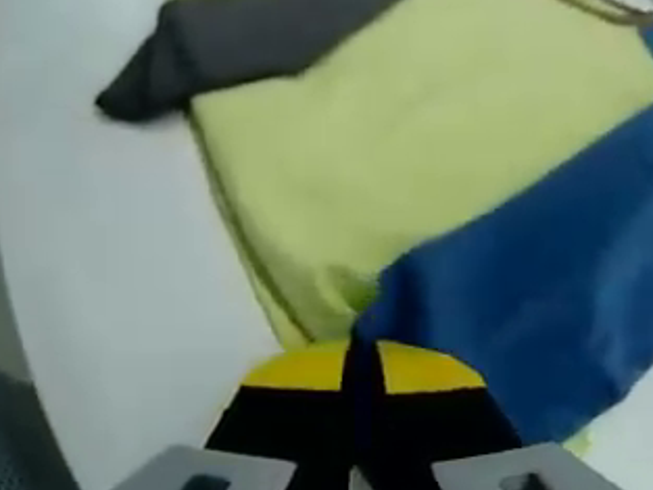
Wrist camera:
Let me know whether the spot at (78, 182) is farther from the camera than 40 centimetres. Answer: No.
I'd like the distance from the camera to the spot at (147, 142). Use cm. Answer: 21.3 centimetres.
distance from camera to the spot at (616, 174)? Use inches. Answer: 7.2 inches.
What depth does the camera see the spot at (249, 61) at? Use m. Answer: 0.226 metres.
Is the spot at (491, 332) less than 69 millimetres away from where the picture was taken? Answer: No.
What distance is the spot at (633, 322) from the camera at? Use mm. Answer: 150 millimetres.
